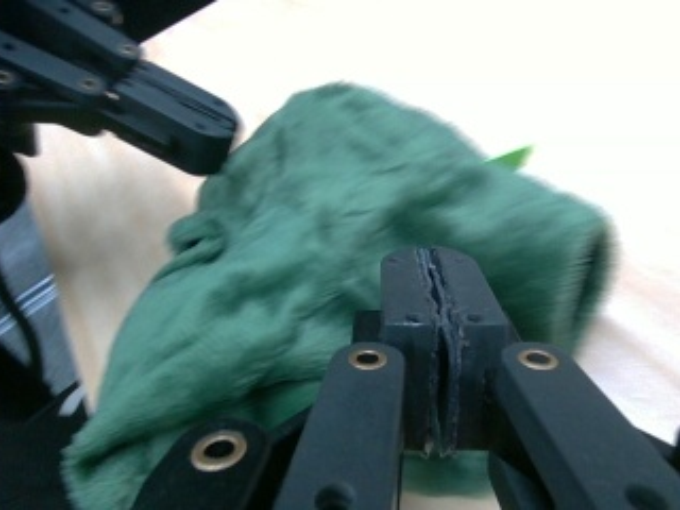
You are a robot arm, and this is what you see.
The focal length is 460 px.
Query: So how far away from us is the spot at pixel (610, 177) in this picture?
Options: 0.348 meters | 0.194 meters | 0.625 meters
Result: 0.194 meters
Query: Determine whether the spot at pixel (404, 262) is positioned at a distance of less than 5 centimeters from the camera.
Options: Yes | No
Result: No
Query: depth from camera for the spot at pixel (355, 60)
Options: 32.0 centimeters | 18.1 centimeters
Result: 32.0 centimeters
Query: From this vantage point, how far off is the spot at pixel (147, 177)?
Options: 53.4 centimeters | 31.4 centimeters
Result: 31.4 centimeters
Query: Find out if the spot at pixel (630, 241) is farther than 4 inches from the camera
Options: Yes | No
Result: Yes
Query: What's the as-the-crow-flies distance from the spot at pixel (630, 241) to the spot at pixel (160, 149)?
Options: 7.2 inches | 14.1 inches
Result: 7.2 inches
